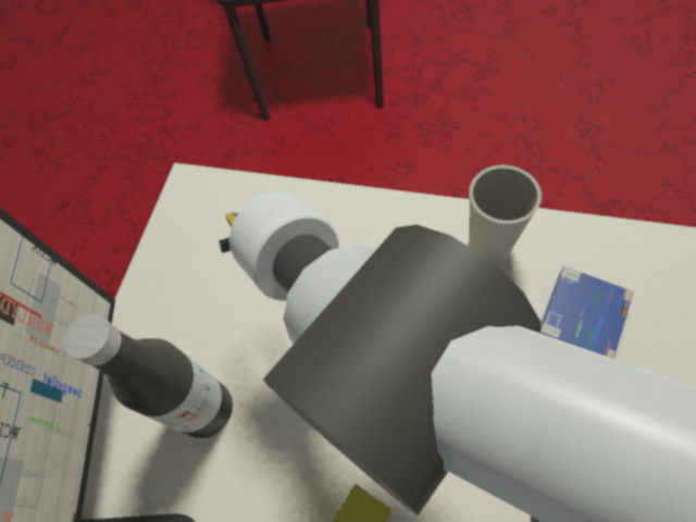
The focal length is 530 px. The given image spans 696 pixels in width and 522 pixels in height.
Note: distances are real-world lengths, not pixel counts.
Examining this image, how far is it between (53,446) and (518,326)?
36.7cm

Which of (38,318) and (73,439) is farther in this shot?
(73,439)

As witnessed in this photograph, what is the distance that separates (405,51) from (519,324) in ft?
5.738

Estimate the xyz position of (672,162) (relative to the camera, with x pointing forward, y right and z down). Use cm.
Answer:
(153.8, 94.4, -28.6)

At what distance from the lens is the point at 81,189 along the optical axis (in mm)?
1702

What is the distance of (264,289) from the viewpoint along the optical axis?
0.392 m

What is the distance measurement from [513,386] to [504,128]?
1.547m

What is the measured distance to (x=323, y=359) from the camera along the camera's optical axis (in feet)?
0.853

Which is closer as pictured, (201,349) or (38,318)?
(38,318)

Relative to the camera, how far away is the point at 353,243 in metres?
0.622

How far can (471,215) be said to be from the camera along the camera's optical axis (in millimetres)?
529

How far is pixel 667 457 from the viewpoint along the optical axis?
0.203 meters

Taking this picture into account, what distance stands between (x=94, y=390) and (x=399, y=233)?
341mm

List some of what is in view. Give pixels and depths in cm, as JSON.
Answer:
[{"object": "cup", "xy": [500, 202], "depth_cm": 56.6}, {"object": "bottle", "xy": [152, 377], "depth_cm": 39.8}, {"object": "box", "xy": [586, 312], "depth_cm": 52.9}]

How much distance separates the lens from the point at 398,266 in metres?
0.280

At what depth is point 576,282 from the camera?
544 millimetres

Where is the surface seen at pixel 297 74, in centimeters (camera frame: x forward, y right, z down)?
(184.3, -17.6, -65.0)

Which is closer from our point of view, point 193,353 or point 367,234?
point 193,353
